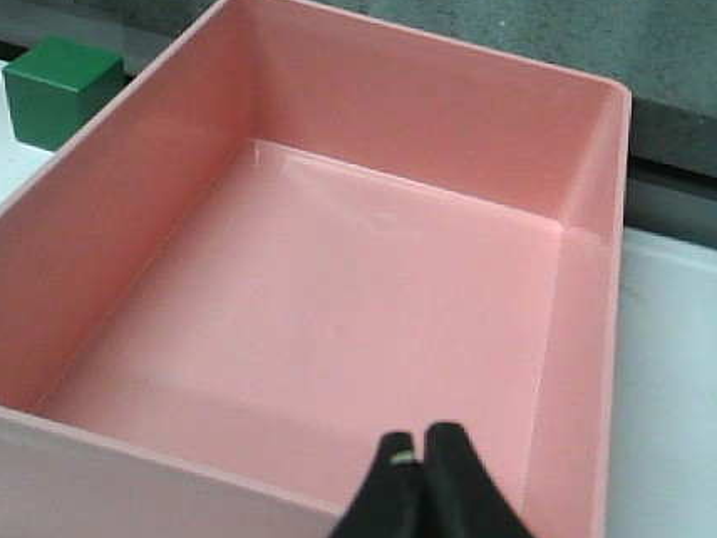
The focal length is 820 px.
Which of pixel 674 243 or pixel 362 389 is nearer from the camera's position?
pixel 362 389

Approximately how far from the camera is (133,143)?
40.7 cm

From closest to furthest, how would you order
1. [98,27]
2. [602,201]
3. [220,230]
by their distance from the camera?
[602,201] < [220,230] < [98,27]

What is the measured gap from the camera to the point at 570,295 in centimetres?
42.8

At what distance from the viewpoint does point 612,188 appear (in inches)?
16.09

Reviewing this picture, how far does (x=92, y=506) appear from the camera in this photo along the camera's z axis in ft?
0.94

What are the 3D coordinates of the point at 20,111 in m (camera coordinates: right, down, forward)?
(-0.201, -0.094, 0.512)

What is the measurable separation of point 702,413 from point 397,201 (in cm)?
22.0

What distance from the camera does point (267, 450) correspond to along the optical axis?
37.4 centimetres

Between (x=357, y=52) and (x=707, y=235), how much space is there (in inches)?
10.17

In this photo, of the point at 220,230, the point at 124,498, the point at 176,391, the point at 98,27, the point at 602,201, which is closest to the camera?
the point at 124,498

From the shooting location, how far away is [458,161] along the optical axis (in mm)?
526

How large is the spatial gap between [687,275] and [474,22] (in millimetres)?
210

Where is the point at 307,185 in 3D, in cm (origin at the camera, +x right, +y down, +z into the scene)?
(-3.2, -5.3, 52.6)

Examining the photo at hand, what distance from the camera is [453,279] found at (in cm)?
47.5

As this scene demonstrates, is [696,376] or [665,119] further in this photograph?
[665,119]

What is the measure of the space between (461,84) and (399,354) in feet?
0.57

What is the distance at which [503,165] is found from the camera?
0.52 meters

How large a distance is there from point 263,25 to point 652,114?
0.24m

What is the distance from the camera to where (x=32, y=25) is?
57.1 cm

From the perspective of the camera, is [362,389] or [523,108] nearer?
[362,389]

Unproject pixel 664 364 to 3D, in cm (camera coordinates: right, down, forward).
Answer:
(17.0, 5.3, 45.0)

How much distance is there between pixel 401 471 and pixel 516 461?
0.997ft
